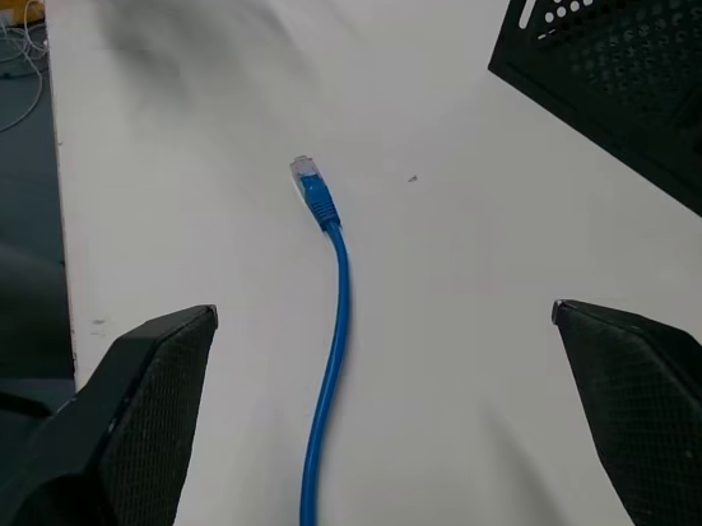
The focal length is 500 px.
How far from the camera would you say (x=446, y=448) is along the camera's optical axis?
167mm

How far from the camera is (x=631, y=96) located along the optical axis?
0.247 meters

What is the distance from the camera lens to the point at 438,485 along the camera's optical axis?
16.1 centimetres

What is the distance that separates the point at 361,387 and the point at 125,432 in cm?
12.5

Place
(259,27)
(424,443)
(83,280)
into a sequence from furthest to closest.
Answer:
1. (259,27)
2. (83,280)
3. (424,443)

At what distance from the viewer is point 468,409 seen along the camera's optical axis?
17.5 centimetres

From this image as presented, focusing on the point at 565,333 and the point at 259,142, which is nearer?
the point at 565,333

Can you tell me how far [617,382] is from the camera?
0.268 feet

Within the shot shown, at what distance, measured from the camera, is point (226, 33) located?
324 millimetres

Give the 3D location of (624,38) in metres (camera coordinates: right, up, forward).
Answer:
(0.129, 0.105, 0.240)

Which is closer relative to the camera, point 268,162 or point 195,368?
point 195,368

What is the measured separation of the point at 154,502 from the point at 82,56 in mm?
317

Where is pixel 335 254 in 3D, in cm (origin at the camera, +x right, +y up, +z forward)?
(-0.7, 0.4, 21.7)

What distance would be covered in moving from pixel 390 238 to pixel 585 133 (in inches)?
5.17

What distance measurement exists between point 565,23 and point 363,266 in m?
0.168

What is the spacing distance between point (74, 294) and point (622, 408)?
0.200 metres

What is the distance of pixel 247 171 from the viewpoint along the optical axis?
248mm

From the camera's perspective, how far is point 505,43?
284mm

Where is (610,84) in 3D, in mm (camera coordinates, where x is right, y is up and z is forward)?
(128, 88, 252)

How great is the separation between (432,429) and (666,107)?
7.35 inches

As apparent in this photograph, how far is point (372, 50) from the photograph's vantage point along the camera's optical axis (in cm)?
31.7

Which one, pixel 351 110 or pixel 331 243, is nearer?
pixel 331 243

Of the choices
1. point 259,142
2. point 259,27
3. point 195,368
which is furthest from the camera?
point 259,27
